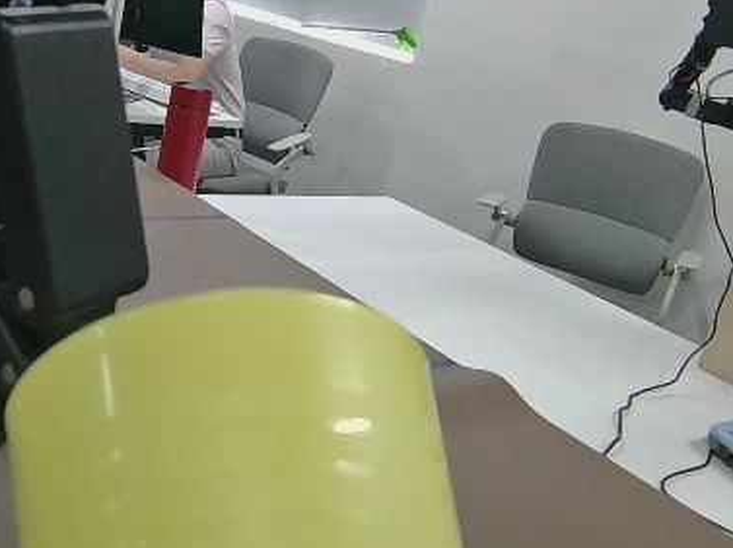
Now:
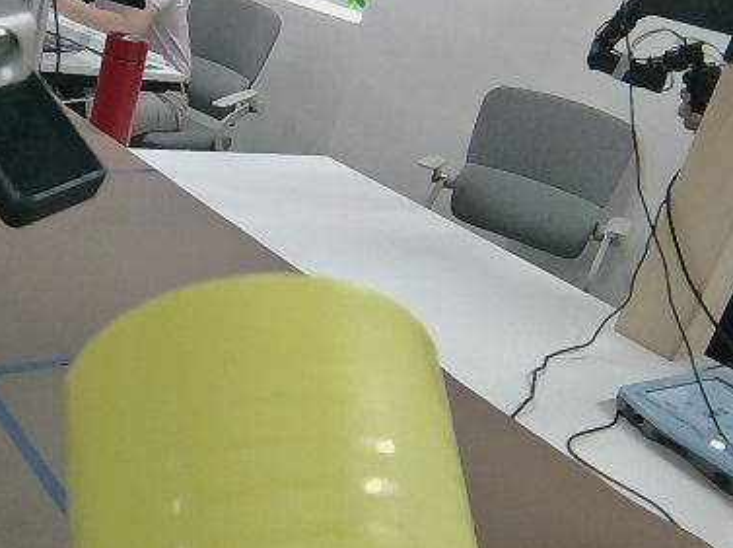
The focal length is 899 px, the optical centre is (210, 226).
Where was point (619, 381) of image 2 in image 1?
[709, 420]
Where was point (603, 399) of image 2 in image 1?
[694, 438]
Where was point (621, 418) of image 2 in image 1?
[714, 458]
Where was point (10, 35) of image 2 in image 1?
moved
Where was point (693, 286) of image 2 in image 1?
out of view
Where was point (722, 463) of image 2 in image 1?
out of view
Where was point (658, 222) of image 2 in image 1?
out of view
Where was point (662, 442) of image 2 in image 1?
out of view
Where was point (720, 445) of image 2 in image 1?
out of view
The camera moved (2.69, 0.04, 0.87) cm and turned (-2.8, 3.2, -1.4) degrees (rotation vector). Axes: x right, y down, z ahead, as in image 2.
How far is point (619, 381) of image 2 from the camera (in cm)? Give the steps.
Match in image 1: (709, 420)
Lens distortion: small
With the camera's turn undone = (709, 420) rotated by (2.8, -3.2, 1.4) degrees = (637, 381)
Shift in x = 637 - 619 = 18 px
Pixels from centre = 637 - 210 = 427 px
Depth = (focal length × move right - pixels from centre × move ahead) / shift = (899 × 2.69 - 427 × 0.87) / 18 = (2418.31 - 371.49) / 18 = 2046.82 / 18 = 113.7 cm
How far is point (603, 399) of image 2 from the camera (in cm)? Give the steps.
Match in image 1: (694, 438)
Lens distortion: small
With the camera's turn undone = (694, 438) rotated by (2.8, -3.2, 1.4) degrees = (622, 398)
Shift in x = 622 - 603 = 19 px
Pixels from centre = 622 - 210 = 412 px
Depth = (focal length × move right - pixels from centre × move ahead) / shift = (899 × 2.69 - 412 × 0.87) / 19 = (2418.31 - 358.44) / 19 = 2059.87 / 19 = 108.4 cm
